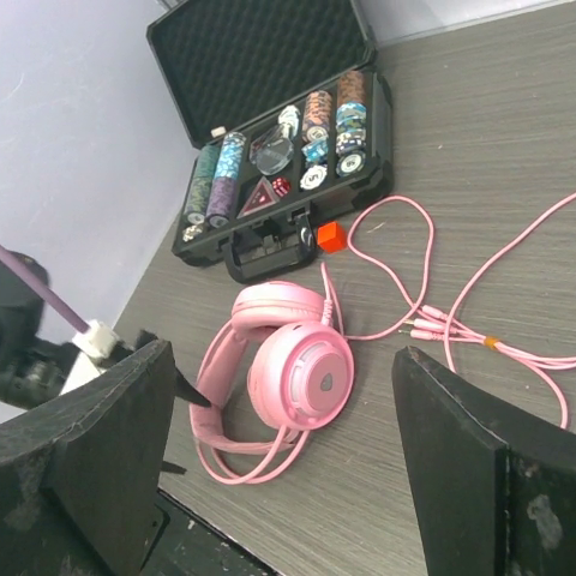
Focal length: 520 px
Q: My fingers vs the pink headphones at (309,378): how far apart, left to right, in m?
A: right: 0.018 m
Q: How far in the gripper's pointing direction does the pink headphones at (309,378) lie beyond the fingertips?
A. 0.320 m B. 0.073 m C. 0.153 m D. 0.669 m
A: C
